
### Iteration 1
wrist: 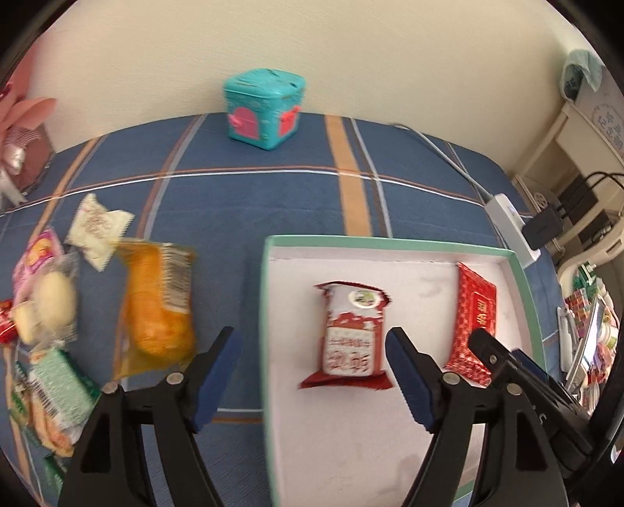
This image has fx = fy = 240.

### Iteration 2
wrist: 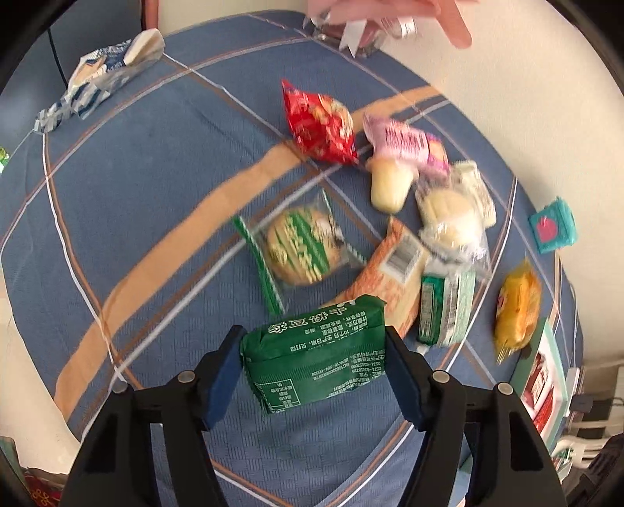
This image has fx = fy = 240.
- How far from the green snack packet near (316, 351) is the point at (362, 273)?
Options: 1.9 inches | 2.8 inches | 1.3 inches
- 2.8 inches
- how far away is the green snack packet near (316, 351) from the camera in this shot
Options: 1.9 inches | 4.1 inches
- 4.1 inches
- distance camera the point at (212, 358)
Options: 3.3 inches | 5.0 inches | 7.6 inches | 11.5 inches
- 3.3 inches
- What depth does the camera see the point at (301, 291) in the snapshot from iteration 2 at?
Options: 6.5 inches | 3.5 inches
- 6.5 inches
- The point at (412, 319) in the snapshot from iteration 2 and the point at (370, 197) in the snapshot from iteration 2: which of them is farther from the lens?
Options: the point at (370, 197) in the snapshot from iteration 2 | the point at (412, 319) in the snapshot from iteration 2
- the point at (370, 197) in the snapshot from iteration 2
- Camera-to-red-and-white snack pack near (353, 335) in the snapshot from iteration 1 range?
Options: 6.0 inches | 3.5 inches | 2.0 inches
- 6.0 inches
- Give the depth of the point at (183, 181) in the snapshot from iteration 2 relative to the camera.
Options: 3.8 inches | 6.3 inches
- 6.3 inches
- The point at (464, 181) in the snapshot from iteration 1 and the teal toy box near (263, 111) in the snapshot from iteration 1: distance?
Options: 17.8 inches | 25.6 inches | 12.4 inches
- 12.4 inches
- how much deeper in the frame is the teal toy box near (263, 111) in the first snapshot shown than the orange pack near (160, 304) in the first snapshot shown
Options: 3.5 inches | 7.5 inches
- 3.5 inches
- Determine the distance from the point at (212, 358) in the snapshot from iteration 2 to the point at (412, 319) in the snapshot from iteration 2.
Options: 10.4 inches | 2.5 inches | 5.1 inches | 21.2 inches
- 5.1 inches
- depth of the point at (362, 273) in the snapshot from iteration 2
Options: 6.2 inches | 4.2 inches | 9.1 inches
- 6.2 inches
